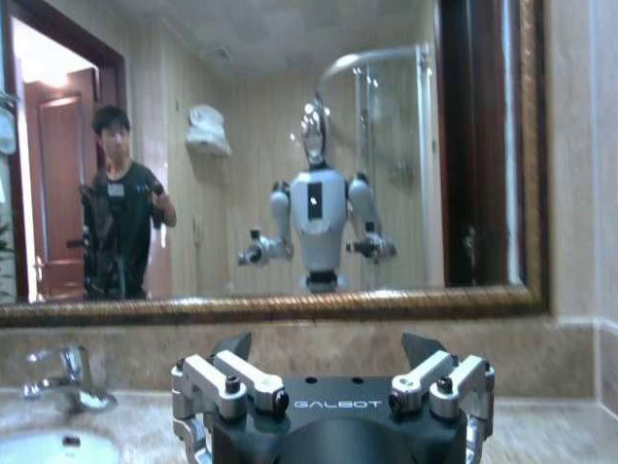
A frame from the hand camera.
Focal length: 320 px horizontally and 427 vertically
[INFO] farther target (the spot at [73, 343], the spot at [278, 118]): The spot at [278, 118].
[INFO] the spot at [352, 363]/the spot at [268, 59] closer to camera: The spot at [352, 363].
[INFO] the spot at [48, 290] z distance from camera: 2.23m.
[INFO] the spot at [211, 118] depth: 2.83m.
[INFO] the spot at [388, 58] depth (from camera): 2.52m.
